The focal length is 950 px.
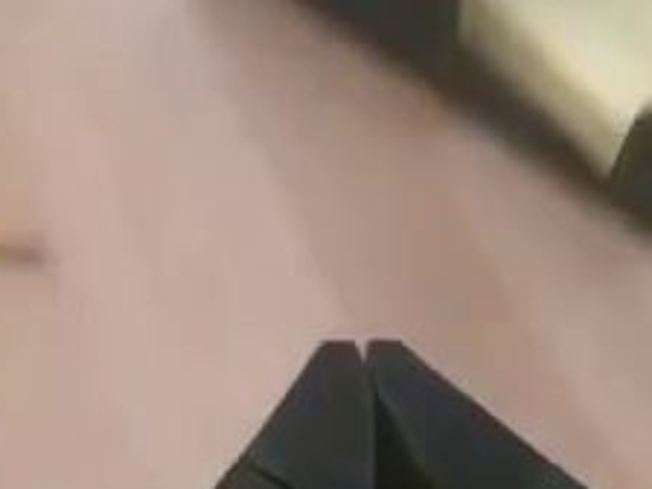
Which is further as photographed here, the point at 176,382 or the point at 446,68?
the point at 446,68

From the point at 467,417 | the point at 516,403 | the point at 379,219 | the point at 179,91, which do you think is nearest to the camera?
the point at 467,417

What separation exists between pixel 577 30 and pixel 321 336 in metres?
0.124

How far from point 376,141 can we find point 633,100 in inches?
3.04

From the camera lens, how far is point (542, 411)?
255 mm

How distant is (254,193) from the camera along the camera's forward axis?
0.291m

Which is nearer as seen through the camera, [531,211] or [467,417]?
[467,417]

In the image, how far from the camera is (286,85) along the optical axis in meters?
0.313

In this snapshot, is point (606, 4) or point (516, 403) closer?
point (516, 403)

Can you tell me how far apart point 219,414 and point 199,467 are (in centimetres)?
1.5

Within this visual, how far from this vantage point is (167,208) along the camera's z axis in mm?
289

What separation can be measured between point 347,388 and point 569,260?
202mm

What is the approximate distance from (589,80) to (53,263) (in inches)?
6.61

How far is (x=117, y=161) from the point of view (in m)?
0.299

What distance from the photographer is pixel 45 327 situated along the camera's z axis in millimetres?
270

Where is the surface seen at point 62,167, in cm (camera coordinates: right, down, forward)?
(-8.4, -2.5, 29.8)

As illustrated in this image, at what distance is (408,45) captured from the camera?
30.8 centimetres

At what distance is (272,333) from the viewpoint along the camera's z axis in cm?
26.8

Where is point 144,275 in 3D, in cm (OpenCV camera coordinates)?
(-5.4, 0.9, 27.8)

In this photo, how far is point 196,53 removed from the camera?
0.321 m

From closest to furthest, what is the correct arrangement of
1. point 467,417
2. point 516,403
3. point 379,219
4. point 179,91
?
point 467,417
point 516,403
point 379,219
point 179,91

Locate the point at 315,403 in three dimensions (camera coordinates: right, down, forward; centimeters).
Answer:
(-0.1, 1.4, 8.4)

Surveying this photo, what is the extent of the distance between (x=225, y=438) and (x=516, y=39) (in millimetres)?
148
